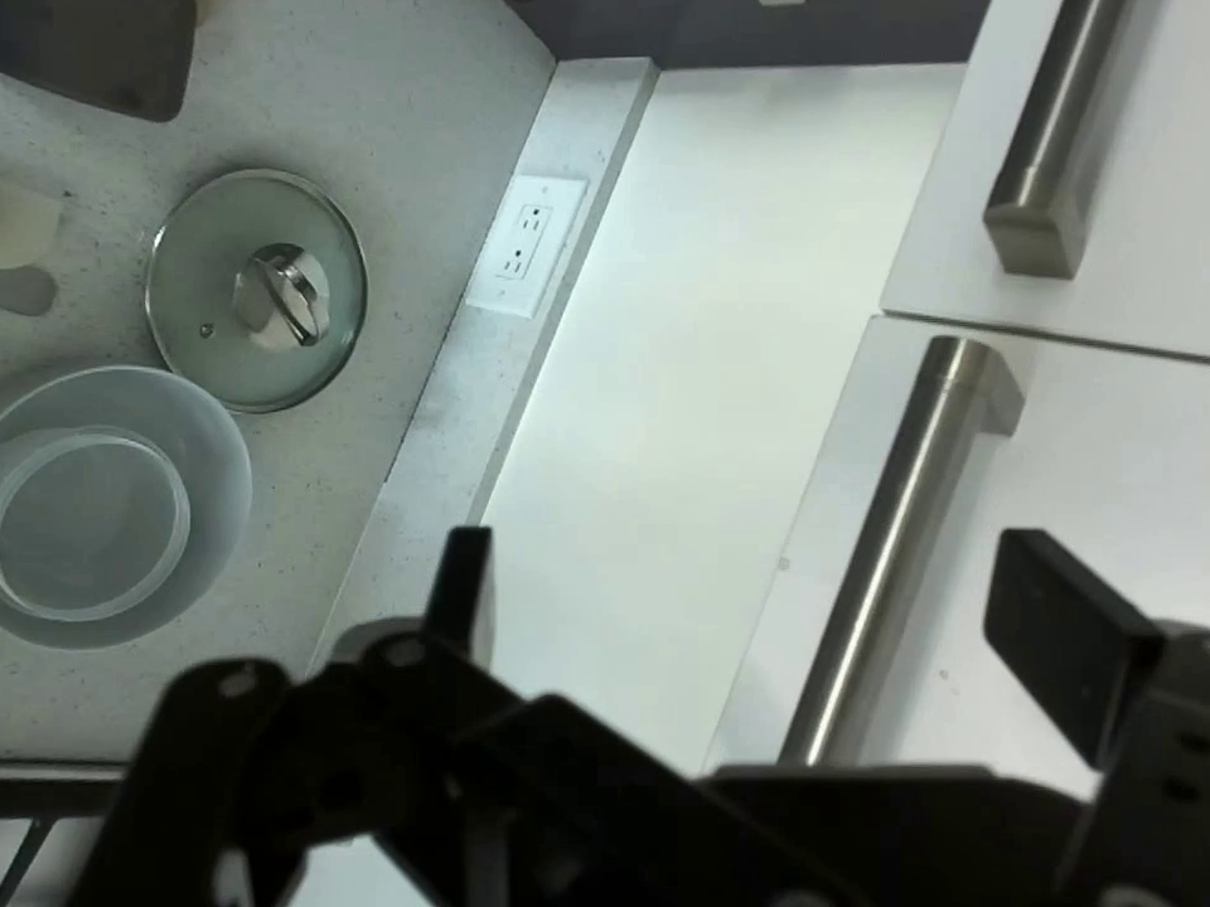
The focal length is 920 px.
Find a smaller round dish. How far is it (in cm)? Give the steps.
Location: (72, 489)
Edge pixels: (69, 429), (85, 620)
Span in pixels = √((85 − 69)² + (620 − 429)²) = 192 px
Physical span ≈ 11.7 cm
Distance from the camera = focal length × physical span ÷ span in pixels = 920 × 11.7 ÷ 192 = 56.1 cm
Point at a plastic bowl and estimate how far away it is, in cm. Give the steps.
Location: (145, 401)
Edge pixels: (92, 367), (92, 648)
Span in pixels = 648 − 367 = 281 px
Physical span ≈ 16.8 cm
Distance from the camera = focal length × physical span ÷ span in pixels = 920 × 16.8 ÷ 281 = 55.0 cm
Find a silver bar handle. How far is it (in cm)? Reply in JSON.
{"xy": [963, 405], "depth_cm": 21.0}
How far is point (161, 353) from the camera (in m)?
0.619
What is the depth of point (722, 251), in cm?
69.4
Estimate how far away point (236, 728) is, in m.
0.098
